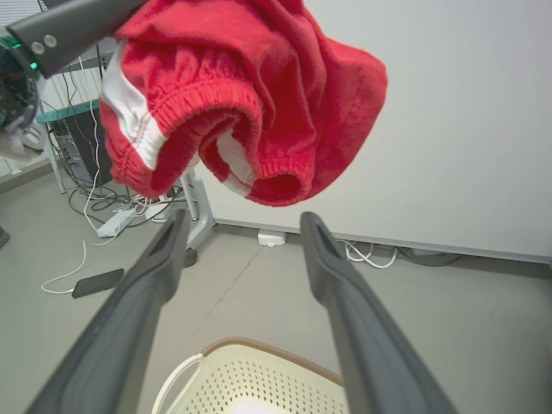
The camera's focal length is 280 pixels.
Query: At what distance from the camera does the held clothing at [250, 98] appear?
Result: 11.7 centimeters.
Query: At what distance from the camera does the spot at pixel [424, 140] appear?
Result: 64.2 centimeters.
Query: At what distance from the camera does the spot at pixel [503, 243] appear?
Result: 68.6 centimeters.
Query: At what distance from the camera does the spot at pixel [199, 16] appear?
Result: 11.7 centimeters.
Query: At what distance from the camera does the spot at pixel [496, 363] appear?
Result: 55.4 centimeters.
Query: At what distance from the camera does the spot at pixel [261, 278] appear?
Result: 83.0 centimeters.
